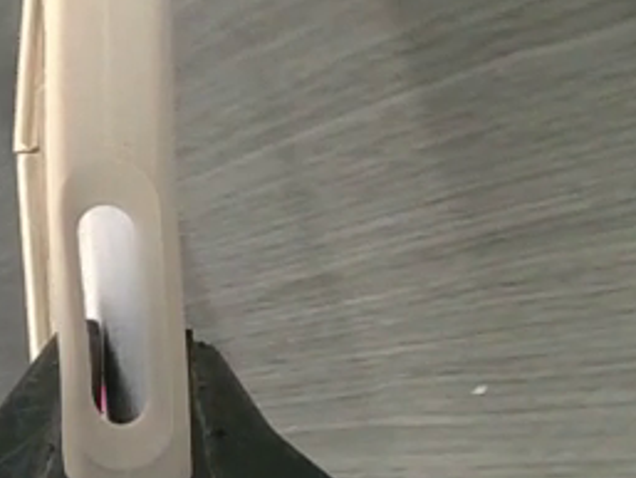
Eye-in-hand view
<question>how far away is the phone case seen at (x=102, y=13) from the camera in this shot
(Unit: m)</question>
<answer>0.097m, roughly.</answer>
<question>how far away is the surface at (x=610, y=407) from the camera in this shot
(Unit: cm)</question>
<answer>I'd estimate 22.6cm.</answer>
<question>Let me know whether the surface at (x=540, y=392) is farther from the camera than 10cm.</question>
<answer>yep</answer>
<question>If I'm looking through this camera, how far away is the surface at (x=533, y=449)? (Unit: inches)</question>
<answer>The camera is 9.4in from the surface at (x=533, y=449).</answer>
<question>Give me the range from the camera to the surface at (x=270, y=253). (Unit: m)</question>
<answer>I'd say 0.274m.</answer>
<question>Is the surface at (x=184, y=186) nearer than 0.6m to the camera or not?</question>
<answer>yep</answer>
